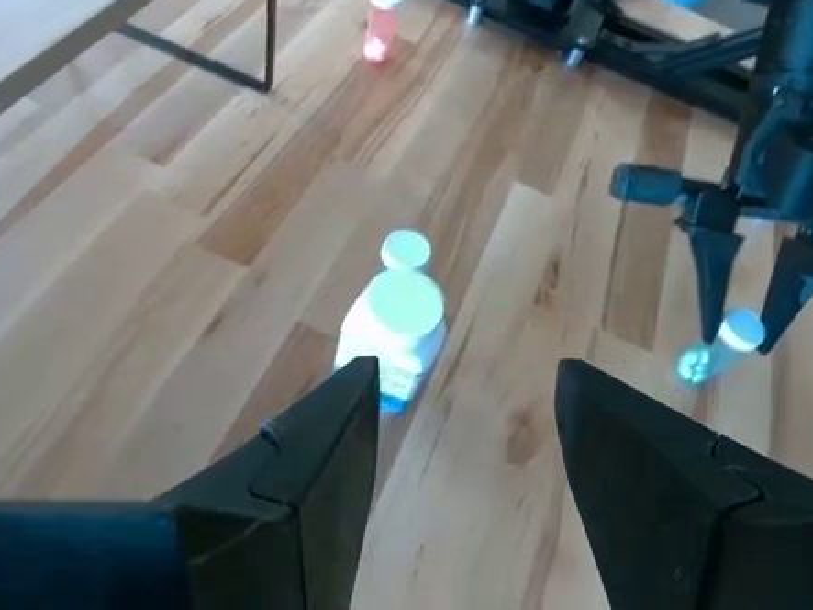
Question: With the camera looking straight north, which compass direction, east or west, leads from the smaller bottle at (707, 359) toward the white cap at (406, 252)?
Answer: west

Question: If the image is revealed gradually from the bottom up, which of the smaller bottle at (707, 359) or the white cap at (406, 252) appears first?
Answer: the smaller bottle

Question: If sunlight bounced off a mirror at the white cap at (406, 252) and landed on the smaller bottle at (707, 359), which way in the frame would the reflected light travel, right or left?
Answer: right

